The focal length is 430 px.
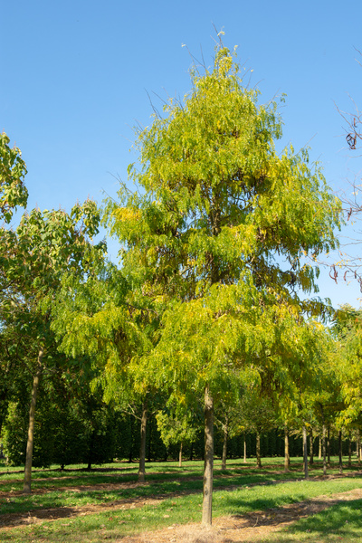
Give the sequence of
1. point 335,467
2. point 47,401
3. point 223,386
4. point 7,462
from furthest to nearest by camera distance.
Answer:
point 335,467
point 7,462
point 47,401
point 223,386

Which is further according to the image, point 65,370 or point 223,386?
point 65,370

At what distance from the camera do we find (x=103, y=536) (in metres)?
7.82

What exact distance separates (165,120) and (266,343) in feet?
16.9

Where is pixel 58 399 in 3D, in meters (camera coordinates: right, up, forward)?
(-4.79, -5.00, 16.89)

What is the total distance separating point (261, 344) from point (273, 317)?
1.17 metres

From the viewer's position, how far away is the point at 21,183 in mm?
10930

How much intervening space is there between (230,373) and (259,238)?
2.75 metres

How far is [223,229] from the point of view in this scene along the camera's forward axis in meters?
8.08

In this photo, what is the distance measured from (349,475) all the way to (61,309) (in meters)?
25.2

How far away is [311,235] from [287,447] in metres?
29.2

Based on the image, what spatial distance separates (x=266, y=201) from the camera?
26.6 feet

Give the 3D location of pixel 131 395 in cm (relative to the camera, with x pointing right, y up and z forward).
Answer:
(-91, -228, 800)

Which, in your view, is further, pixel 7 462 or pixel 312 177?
pixel 7 462

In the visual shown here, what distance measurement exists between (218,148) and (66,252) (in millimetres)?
5647

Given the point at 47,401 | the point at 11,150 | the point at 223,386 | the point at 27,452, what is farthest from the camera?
the point at 47,401

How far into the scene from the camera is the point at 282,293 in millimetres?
8141

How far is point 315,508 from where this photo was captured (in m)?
11.8

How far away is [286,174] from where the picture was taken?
27.6 feet

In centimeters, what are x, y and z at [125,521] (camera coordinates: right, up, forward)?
(-122, -548, 948)

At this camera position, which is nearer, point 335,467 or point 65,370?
point 65,370

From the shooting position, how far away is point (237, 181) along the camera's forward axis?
8812 millimetres

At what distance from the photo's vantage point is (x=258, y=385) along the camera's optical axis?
8.21 meters
